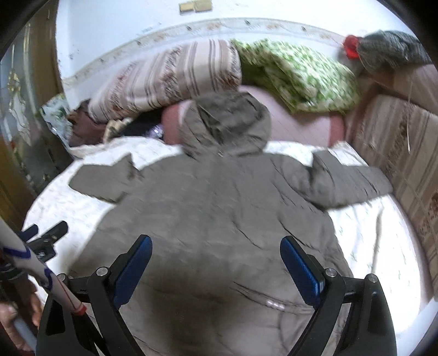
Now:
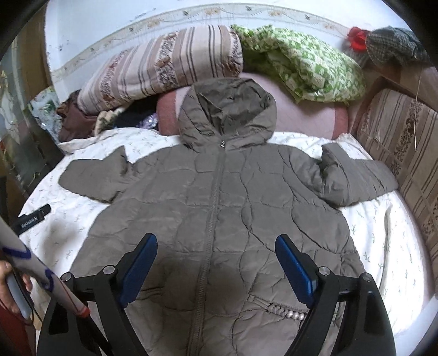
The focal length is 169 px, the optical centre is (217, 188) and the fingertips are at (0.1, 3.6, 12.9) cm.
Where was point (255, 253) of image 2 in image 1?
[241, 248]
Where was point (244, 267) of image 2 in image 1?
[230, 259]
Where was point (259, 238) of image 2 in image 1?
[246, 234]
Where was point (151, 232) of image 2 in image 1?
[146, 233]
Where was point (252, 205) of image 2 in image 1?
[242, 207]
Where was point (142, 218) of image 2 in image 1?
[145, 216]
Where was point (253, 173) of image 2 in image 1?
[246, 178]
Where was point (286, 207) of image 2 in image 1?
[273, 209]
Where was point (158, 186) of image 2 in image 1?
[160, 189]
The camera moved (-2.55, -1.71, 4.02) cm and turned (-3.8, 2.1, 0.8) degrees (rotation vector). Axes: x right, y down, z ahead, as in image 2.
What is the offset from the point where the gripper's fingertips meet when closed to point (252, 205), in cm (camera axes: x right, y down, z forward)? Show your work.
In image 1: (242, 207)
Lens distortion: small
With the camera's turn undone = (242, 207) rotated by (3.8, -2.1, -0.8) degrees = (236, 195)
Shift in x = 236 − 252 = -16 px
Pixels from centre = 236 − 217 = 19 px
Depth = (focal length × move right − pixels from centre × move ahead) ÷ shift = (169 × (-2.55) − 19 × 4.02) ÷ (-16) = (-430.95 − 76.38) ÷ (-16) = -507.33 ÷ (-16) = 31.7 cm
Right of the camera = (x − centre x) × depth ÷ focal length = (252 − 217) × 31.7 ÷ 169 = 6.6 cm
Down from the camera = (y − centre y) × depth ÷ focal length = (205 − 188) × 31.7 ÷ 169 = 3.2 cm
From the fingertips = (right, down, depth) − fingertips = (6.6, 3.2, 31.7) − (0.1, 3.6, 12.9) = (6.5, -0.4, 18.8) cm
Between the fingers? no
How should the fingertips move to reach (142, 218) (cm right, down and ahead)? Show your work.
In image 1: (145, 216)
Lens distortion: small
With the camera's turn undone = (145, 216) rotated by (3.8, -2.1, -0.8) degrees = (139, 206)
Shift in y = 206 − 218 = -12 px
Pixels from centre = 206 − 188 = 18 px
Depth = (focal length × move down − pixels from centre × move ahead) ÷ shift = (169 × (-1.71) − 18 × 4.02) ÷ (-12) = (-288.99 − 72.36) ÷ (-12) = -361.35 ÷ (-12) = 30.1 cm
Right of the camera ≈ -14.4 cm
Down from the camera ≈ 5.7 cm
From the fingertips = (right, down, depth) − fingertips = (-14.4, 5.7, 30.1) − (0.1, 3.6, 12.9) = (-14.5, 2.1, 17.2) cm
Between the fingers? no
